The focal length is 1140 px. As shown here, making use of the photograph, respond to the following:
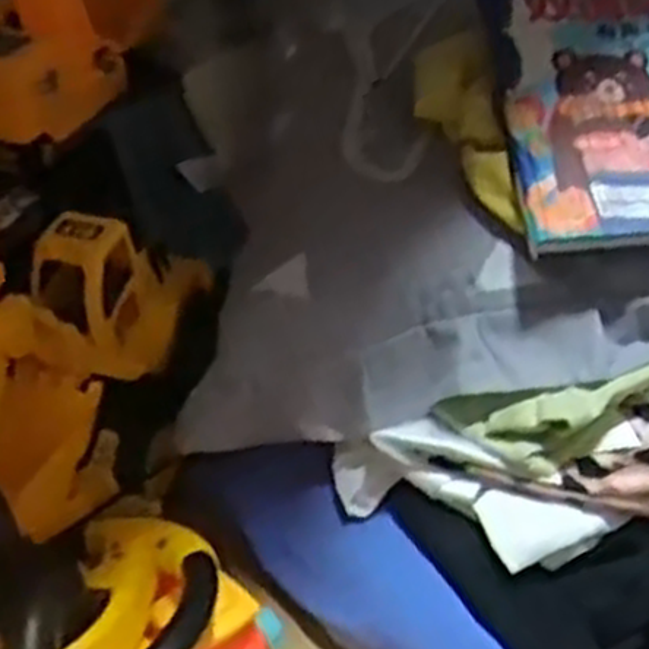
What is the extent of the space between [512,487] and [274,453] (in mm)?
178

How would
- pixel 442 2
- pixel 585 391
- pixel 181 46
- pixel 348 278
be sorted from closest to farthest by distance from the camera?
pixel 585 391
pixel 348 278
pixel 442 2
pixel 181 46

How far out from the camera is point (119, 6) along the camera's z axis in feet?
3.94

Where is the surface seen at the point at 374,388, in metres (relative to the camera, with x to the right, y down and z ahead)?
(0.032, 0.041, 0.726)

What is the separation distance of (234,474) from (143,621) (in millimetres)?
141

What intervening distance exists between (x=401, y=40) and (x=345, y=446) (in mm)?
333

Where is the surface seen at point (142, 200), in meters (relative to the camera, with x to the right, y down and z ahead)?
(-0.154, -0.105, 1.004)

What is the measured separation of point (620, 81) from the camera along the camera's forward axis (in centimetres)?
72.7

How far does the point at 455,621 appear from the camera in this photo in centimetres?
66.2

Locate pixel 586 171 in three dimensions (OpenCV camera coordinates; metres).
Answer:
(0.157, -0.092, 0.677)

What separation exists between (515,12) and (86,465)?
0.42m

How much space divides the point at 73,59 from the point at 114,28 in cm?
14.8

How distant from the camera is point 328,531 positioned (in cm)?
74.5

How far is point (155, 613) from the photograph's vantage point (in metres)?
0.67

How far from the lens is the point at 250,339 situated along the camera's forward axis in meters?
0.73

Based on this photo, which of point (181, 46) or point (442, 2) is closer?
point (442, 2)

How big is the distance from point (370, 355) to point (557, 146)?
0.17 m

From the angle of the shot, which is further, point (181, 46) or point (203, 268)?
point (181, 46)

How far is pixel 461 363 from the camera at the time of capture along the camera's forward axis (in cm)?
69.6

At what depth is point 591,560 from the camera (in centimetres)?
64.7

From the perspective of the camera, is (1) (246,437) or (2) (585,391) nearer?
(2) (585,391)

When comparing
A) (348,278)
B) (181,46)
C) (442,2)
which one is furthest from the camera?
(181,46)

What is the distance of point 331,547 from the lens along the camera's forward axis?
0.74 meters
